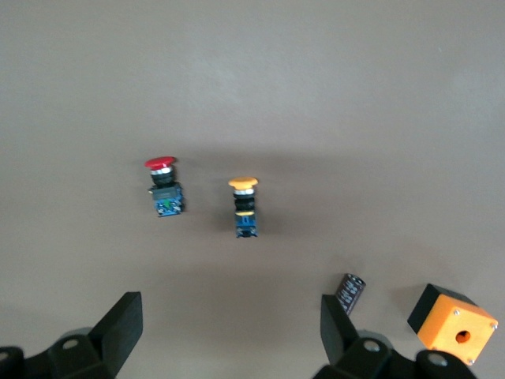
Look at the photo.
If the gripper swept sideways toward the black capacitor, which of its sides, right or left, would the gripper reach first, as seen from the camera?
left
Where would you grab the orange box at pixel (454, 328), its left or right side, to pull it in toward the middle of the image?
left
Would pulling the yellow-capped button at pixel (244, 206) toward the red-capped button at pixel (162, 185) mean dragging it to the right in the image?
no
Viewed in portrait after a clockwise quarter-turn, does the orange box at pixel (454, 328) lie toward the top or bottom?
bottom
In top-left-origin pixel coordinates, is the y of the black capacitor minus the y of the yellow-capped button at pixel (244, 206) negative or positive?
positive
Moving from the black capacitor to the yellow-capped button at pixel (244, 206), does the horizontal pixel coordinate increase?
no
